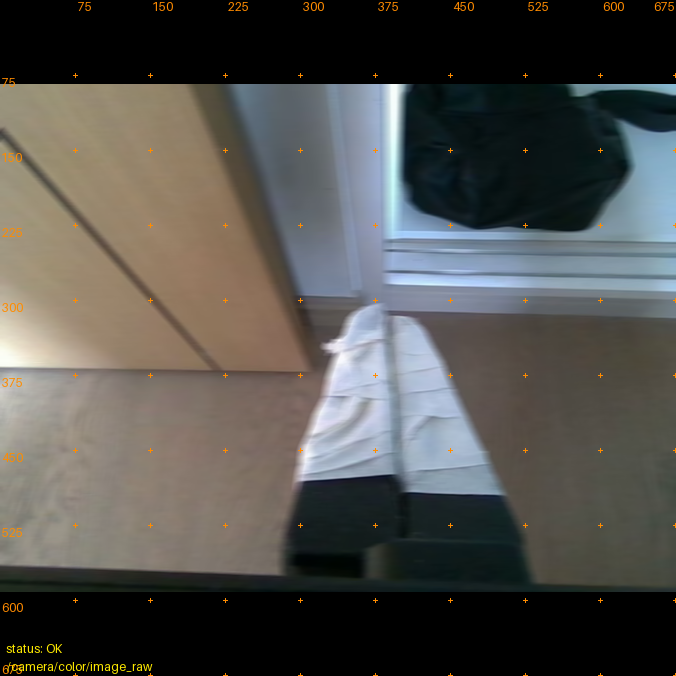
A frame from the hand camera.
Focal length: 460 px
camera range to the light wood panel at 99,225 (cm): 42.4
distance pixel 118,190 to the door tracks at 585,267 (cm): 68.8
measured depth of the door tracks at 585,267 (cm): 74.4
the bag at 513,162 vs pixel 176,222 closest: pixel 176,222
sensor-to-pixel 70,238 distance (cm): 44.4
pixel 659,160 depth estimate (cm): 81.0
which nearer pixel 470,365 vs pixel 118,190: pixel 118,190
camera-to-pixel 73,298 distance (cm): 55.8
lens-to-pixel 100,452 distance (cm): 75.1
